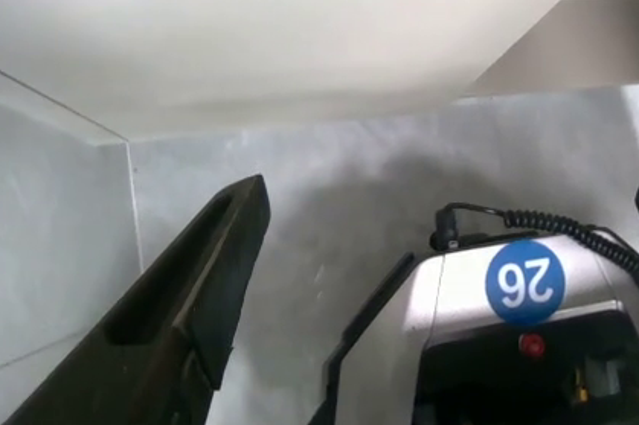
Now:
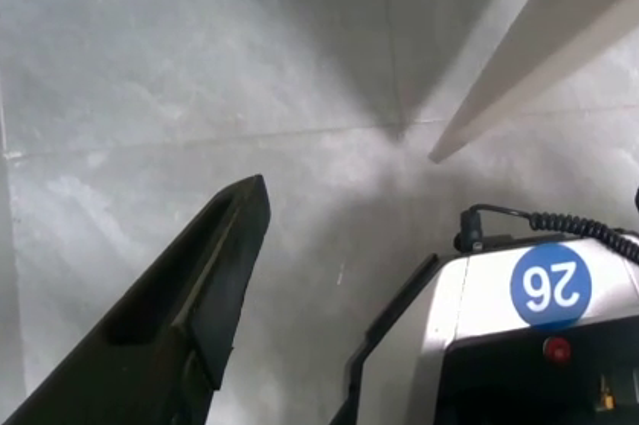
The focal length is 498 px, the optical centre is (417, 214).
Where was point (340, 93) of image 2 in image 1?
hidden
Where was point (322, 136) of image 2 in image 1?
hidden
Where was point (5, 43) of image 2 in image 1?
[132, 204]
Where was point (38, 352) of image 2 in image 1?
out of view
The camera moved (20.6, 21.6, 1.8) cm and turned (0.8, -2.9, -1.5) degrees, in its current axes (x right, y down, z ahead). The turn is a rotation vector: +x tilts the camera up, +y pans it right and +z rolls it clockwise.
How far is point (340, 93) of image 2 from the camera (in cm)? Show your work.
In image 1: hidden, so can't triangulate
Depth by eye ≈ 73.1 cm
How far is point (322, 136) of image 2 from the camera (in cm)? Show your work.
In image 1: hidden, so can't triangulate
Depth by eye ≈ 73.2 cm
